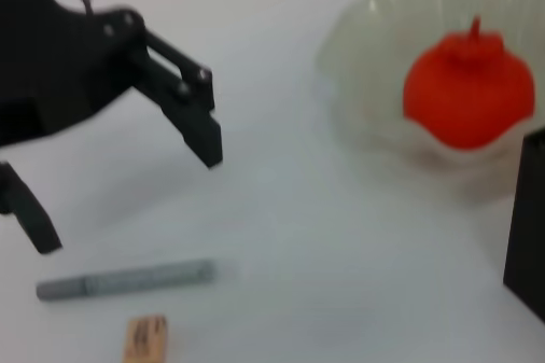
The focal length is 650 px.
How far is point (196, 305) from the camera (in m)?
0.40
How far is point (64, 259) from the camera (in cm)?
44.8
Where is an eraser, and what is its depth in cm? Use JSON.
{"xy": [147, 332], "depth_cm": 38.0}
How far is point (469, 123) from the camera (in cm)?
42.6
